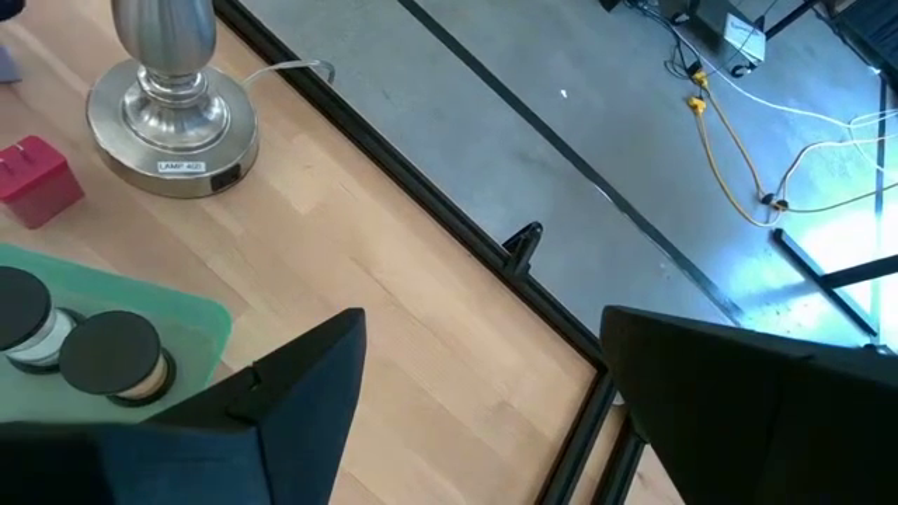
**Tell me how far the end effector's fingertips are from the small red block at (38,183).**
0.363 meters

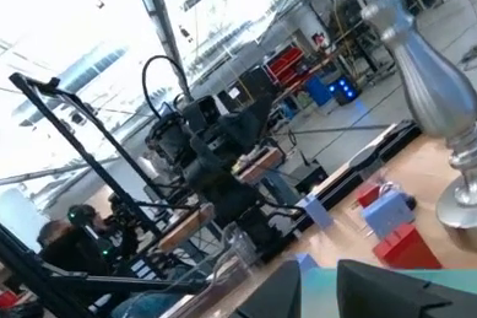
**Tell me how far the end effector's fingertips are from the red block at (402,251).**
0.307 meters

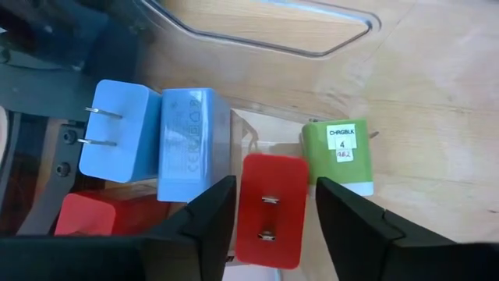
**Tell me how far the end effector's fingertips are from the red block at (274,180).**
0.004 meters

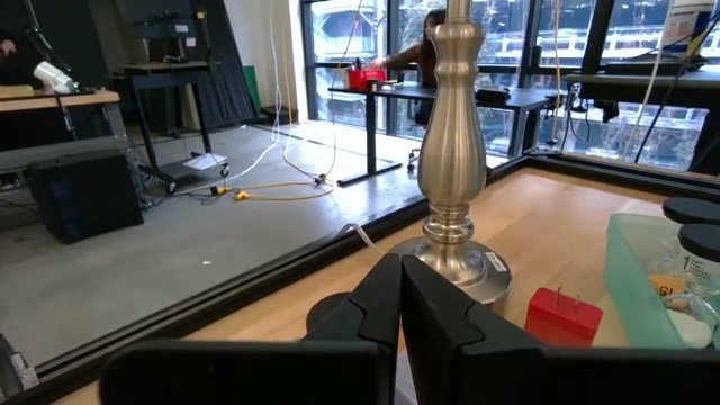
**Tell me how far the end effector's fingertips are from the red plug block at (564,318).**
0.214 meters

